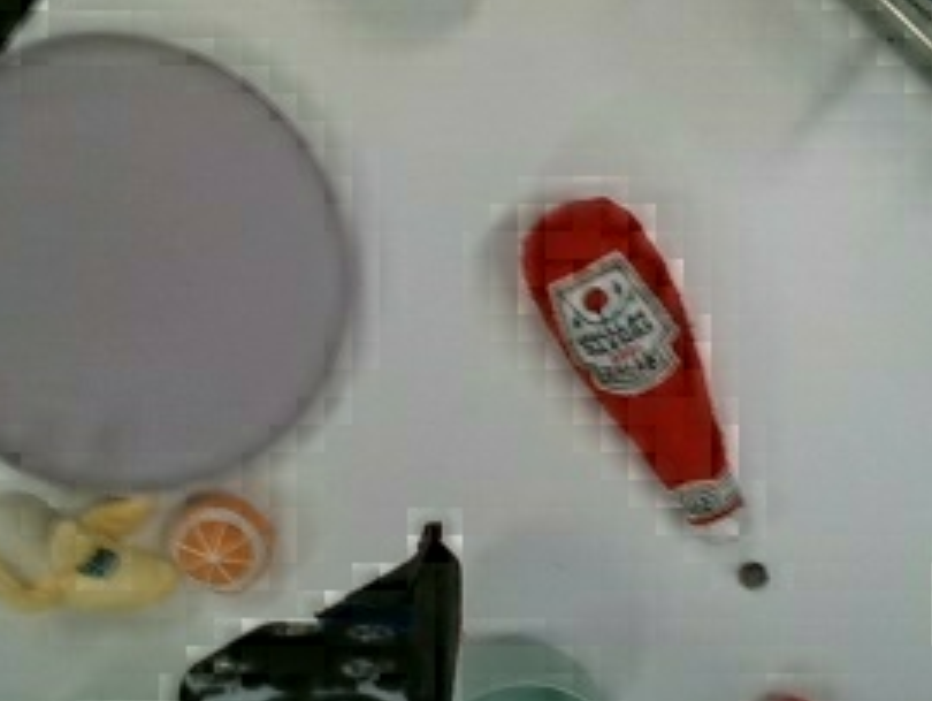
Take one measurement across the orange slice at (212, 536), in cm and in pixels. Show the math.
Actual span ≈ 5.0 cm
Endpoints: (184, 515), (261, 573)
Span in pixels = √((261 − 184)² + (573 − 515)²) = 96 px
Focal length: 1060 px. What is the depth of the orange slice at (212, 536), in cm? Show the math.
Distance = focal length × actual span / span in pixels = 1060 × 5.0 / 96 = 55.2 cm
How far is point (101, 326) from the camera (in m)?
0.559
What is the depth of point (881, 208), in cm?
58.3
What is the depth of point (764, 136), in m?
0.564
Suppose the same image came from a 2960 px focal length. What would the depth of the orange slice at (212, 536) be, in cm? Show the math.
Distance = focal length × actual span / span in pixels = 2960 × 5.0 / 96 = 154.2 cm
